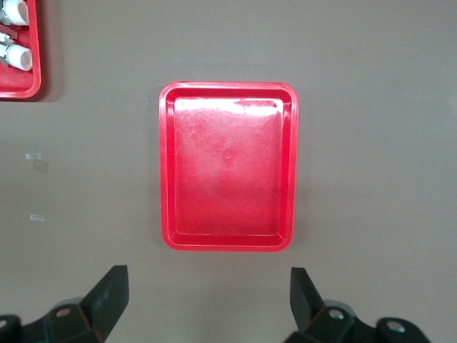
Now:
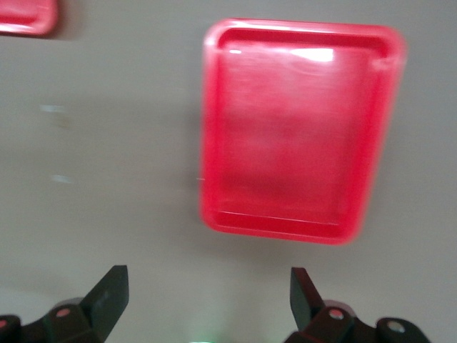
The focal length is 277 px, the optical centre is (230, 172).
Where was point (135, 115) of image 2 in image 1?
[104, 157]
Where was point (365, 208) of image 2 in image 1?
[296, 219]
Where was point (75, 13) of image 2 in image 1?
[56, 82]
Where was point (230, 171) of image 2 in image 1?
[185, 198]
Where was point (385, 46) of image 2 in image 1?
[287, 96]
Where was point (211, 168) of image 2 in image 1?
[168, 195]
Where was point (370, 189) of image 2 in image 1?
[297, 203]
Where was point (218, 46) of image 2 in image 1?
[169, 101]
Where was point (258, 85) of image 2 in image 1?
[201, 128]
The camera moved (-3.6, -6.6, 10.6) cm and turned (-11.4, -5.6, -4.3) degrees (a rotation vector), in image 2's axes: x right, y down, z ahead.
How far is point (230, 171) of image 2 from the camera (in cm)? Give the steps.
Same point in image 1: (185, 198)
Lens distortion: small
With the camera's turn undone = (185, 198) rotated by (11.4, 5.6, 4.3) degrees = (213, 140)
Disparity in y = 140 - 171 = -31 px
Pixels from centre = 140 - 172 = -32 px
Depth = (focal length * move down - pixels from centre * move ahead) / disparity = (277 * (-6.6) - (-32) * 10.6) / (-31) = (-1828.2 - (-339.2)) / (-31) = -1489 / (-31) = 48.0 cm
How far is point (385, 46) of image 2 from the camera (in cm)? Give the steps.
Same point in image 1: (287, 96)
Lens distortion: small
With the camera's turn undone = (287, 96) rotated by (11.4, 5.6, 4.3) degrees = (330, 36)
Disparity in x = 330 - 385 = -55 px
Pixels from centre = 330 - 230 = 100 px
Depth = (focal length * move right - pixels from centre * move ahead) / disparity = (277 * (-3.6) - 100 * 10.6) / (-55) = (-997.2 - 1060) / (-55) = -2057.2 / (-55) = 37.4 cm
